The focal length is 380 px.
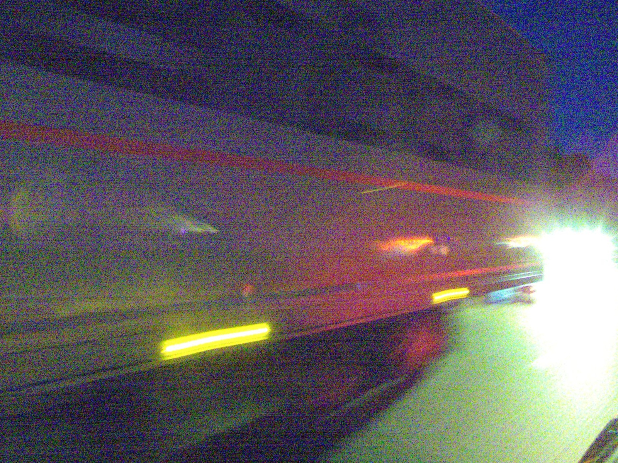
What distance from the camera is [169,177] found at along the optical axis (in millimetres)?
2061

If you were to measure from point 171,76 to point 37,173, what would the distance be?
31.0 inches

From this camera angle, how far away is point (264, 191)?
8.02 feet

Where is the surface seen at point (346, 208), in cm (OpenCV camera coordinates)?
(29, -17, 292)

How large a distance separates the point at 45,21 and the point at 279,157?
4.35 ft

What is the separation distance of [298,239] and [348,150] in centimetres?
81

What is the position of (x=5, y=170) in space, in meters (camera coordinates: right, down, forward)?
(-1.26, -0.24, 1.63)

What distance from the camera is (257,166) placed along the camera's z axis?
2404 mm

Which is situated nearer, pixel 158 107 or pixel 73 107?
pixel 73 107

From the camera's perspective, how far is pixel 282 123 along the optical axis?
2.52m

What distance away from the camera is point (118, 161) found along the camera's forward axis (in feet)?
6.18

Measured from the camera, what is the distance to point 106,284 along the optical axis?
184 cm

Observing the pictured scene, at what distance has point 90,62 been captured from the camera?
1.79m

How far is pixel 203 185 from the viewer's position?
2.19m

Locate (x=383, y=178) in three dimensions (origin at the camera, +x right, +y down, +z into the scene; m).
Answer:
(0.63, -0.43, 3.20)

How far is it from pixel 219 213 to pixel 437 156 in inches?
95.3

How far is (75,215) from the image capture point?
1762 millimetres

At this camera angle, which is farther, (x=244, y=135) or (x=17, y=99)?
(x=244, y=135)

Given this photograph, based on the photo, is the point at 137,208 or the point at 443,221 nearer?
the point at 137,208

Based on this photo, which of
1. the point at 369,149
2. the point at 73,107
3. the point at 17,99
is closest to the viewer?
the point at 17,99

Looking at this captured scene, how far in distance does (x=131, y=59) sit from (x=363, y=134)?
1.71 meters

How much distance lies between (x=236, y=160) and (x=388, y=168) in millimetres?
1450

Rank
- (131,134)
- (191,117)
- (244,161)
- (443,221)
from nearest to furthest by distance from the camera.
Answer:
(131,134)
(191,117)
(244,161)
(443,221)
